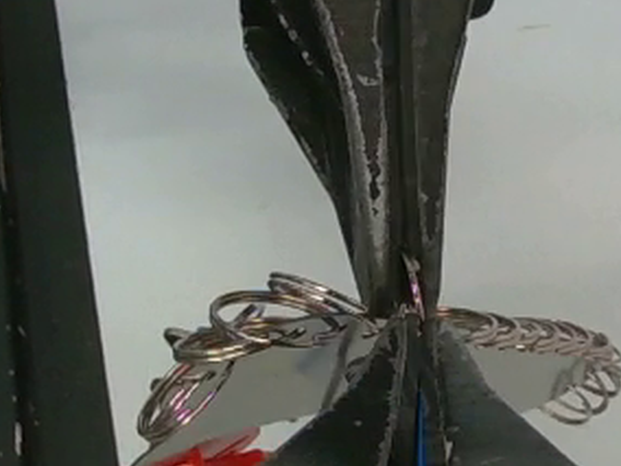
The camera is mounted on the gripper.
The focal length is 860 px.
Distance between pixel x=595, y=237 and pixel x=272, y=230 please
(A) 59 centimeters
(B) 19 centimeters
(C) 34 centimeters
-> (B) 19 centimeters
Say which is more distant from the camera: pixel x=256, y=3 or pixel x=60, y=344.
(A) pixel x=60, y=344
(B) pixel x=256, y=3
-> (A) pixel x=60, y=344
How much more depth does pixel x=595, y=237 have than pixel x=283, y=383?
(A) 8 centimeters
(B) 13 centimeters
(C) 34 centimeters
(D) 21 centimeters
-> (C) 34 centimeters
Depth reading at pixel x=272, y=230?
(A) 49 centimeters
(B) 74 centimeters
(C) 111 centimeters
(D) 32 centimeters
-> (A) 49 centimeters
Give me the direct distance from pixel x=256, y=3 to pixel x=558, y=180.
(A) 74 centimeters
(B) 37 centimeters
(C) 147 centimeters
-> (B) 37 centimeters
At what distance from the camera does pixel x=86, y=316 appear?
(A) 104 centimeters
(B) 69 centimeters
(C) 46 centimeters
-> (C) 46 centimeters
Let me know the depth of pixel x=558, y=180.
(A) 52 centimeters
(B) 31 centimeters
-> (A) 52 centimeters
